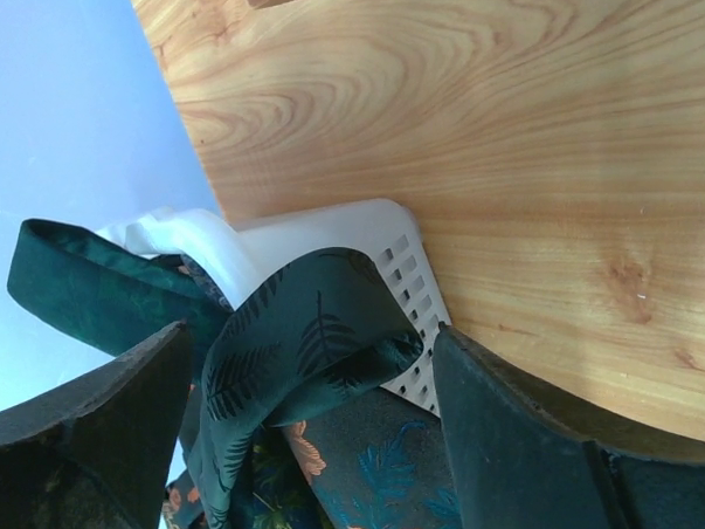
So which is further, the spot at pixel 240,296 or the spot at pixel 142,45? the spot at pixel 142,45
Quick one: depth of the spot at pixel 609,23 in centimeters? 15.1 cm
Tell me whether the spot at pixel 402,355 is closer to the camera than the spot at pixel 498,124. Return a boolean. true
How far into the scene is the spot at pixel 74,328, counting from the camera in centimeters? 19.3 cm
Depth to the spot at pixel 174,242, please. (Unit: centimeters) 18.1 cm
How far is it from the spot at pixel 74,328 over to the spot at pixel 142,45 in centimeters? 32.3 cm
